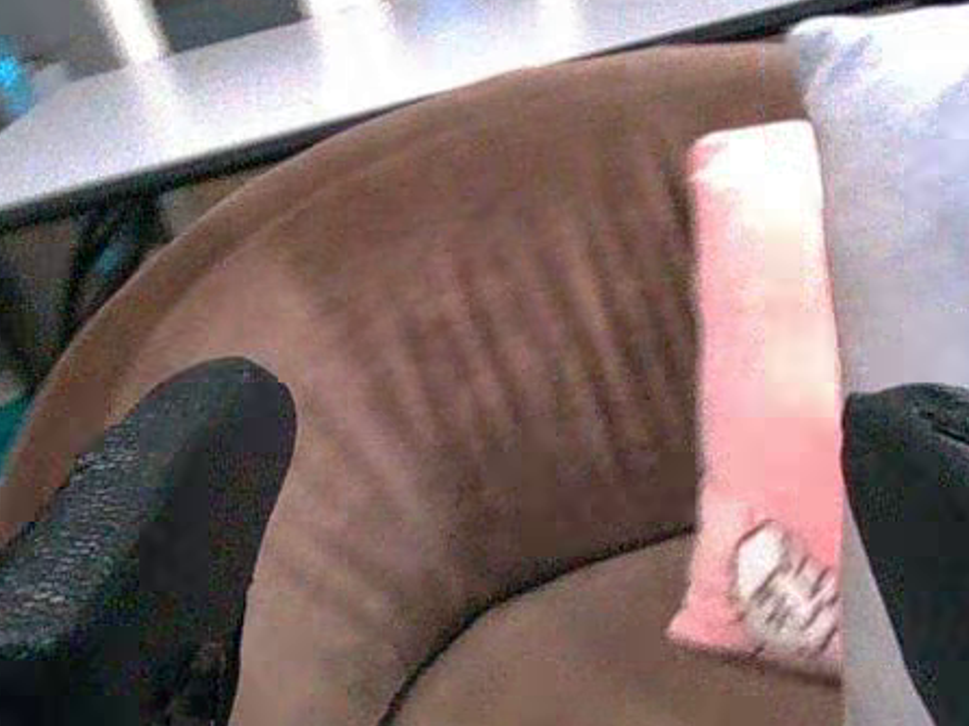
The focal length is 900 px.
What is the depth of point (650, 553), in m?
0.687
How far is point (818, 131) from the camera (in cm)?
35.8
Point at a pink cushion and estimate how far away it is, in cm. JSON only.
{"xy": [763, 570], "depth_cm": 54.1}
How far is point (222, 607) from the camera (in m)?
0.079
